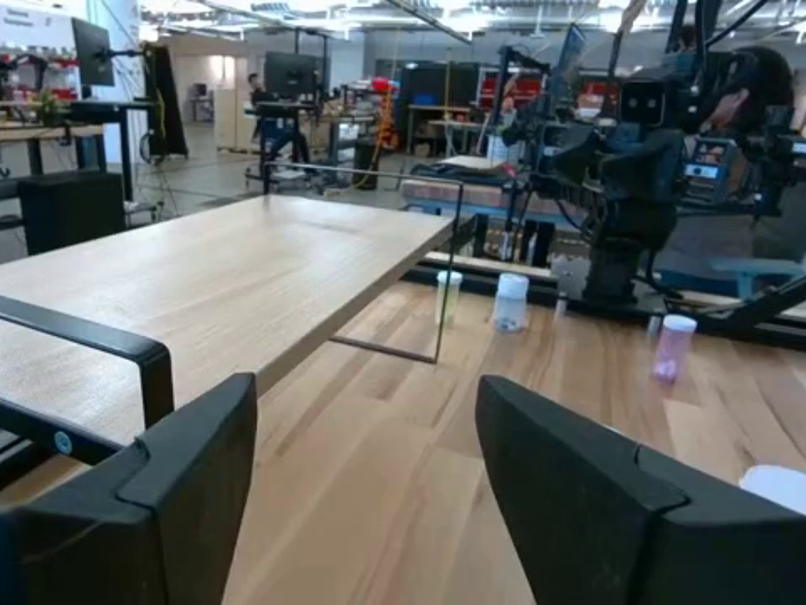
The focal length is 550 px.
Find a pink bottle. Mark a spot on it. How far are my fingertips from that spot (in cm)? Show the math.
Where the fingertips would meet: pixel (377, 402), depth ≈ 11.0 cm
Pink bottle: pixel (680, 326), depth ≈ 51.2 cm
Forward = object depth - fingertip depth = 51.2 - 11.0 = 40.2 cm
Right of the fingertips ≈ 32.5 cm
Down from the fingertips ≈ 0.0 cm
Distance = sqrt(forward^2 + right^2 + down^2) = sqrt(40.2^2 + 32.5^2 + 0.0^2) = 51.7 cm
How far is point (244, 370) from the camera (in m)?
0.21
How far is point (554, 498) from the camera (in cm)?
7.8
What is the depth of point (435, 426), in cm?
44.1
